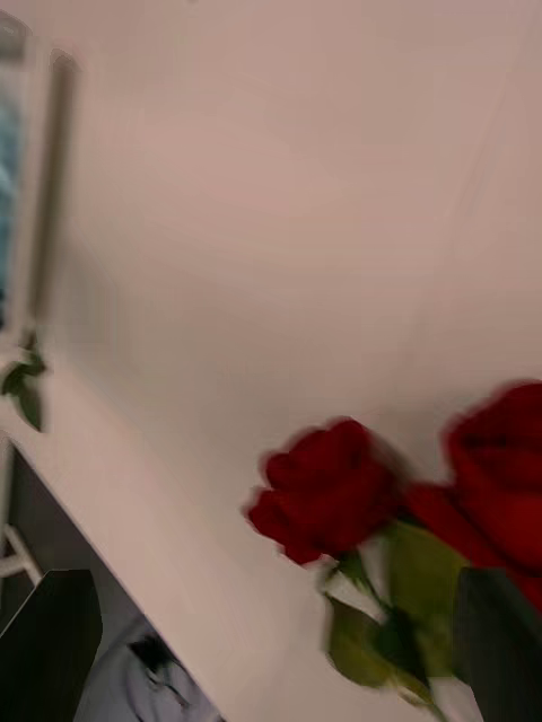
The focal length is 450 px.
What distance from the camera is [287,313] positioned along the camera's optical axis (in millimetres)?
302

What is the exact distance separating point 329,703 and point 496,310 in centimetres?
28.9

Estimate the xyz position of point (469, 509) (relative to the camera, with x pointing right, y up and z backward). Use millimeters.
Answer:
(78, -56, -169)

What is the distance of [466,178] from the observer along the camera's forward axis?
0.720 feet

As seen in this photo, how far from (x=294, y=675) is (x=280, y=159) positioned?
37.1 cm

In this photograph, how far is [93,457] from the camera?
502mm

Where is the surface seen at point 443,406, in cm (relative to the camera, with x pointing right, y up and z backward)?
(9.5, -2.4, -23.7)

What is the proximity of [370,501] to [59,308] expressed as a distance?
0.449 meters

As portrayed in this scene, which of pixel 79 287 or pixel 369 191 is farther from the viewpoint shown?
pixel 79 287

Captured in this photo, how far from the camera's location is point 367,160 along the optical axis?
253mm

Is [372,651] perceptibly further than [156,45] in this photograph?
No

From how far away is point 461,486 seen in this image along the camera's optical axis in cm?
17.4

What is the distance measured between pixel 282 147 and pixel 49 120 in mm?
313

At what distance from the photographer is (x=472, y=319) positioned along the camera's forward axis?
8.82 inches

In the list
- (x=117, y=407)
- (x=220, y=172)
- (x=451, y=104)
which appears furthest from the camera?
(x=117, y=407)

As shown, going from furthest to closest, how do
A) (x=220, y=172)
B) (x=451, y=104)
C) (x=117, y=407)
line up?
(x=117, y=407), (x=220, y=172), (x=451, y=104)

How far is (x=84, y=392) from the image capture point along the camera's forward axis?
19.76 inches

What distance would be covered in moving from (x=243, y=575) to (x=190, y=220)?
0.290 meters

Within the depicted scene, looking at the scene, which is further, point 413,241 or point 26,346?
point 26,346

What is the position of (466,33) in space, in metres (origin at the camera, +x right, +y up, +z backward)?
(0.098, 0.161, -0.214)

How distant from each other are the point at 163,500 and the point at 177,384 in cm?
11.7

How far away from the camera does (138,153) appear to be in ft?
1.300

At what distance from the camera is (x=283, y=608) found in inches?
12.94
